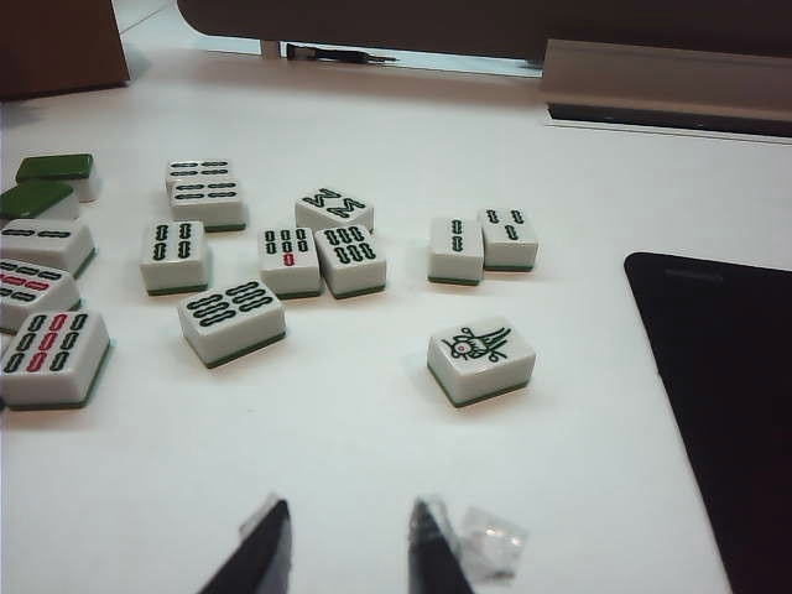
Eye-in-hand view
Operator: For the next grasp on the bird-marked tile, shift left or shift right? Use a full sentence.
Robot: Aligning the TCP with the bird-marked tile requires a shift to the right.
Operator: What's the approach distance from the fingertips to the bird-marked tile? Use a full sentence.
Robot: The along-axis distance from the fingertips to the bird-marked tile works out to 153 millimetres.
